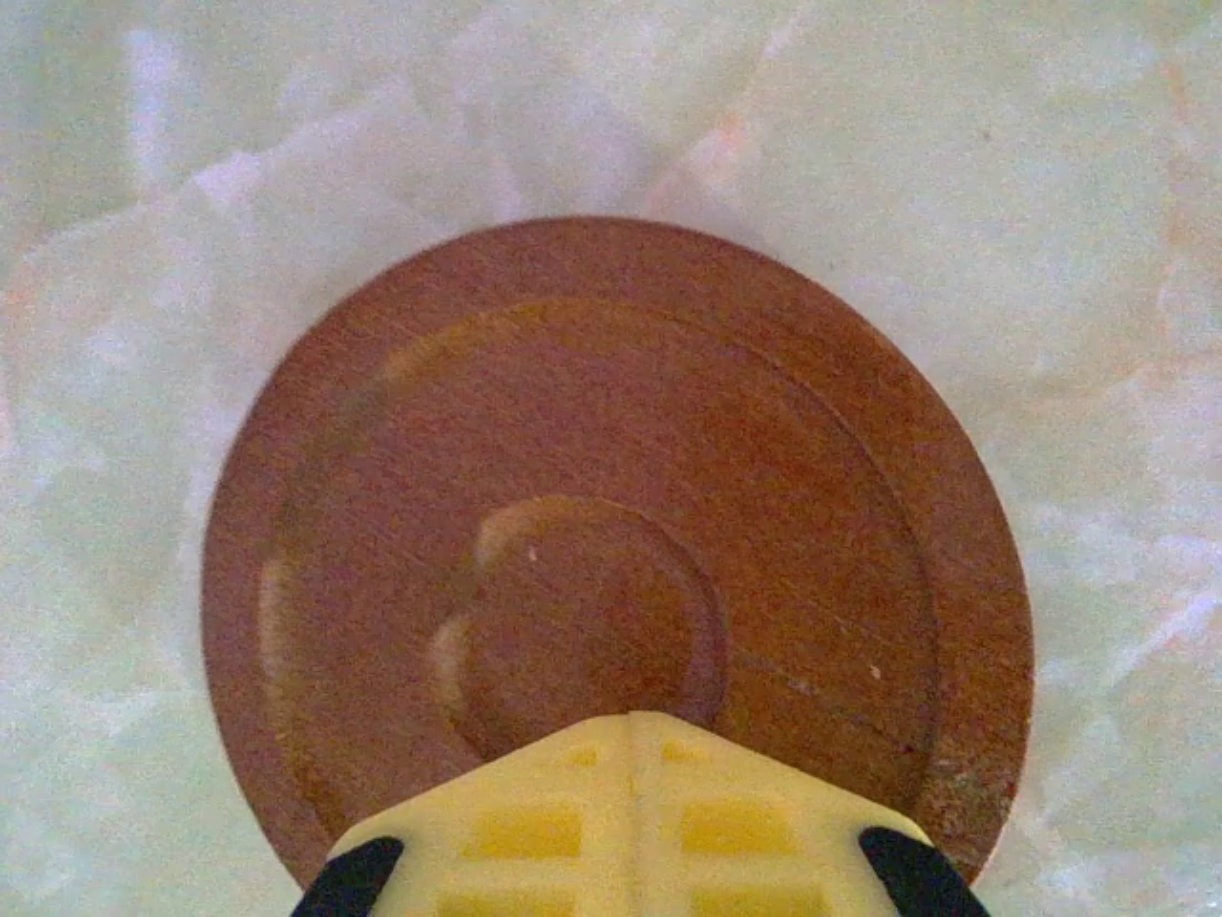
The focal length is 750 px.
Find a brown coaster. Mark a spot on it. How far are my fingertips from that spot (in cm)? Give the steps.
Where the fingertips would meet: at (630, 751), depth ≈ 9.3 cm
Brown coaster: at (592, 467), depth ≈ 9.5 cm
Ahead = object depth - fingertip depth = 9.5 - 9.3 = 0.2 cm
Right of the fingertips ≈ -0.5 cm
Down from the fingertips ≈ -3.6 cm
Straight-line distance = sqrt(ahead^2 + right^2 + down^2) = sqrt(0.2^2 + (-0.5)^2 + (-3.6)^2) = 3.6 cm
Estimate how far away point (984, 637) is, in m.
0.085
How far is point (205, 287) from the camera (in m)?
0.117
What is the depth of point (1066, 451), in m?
0.091
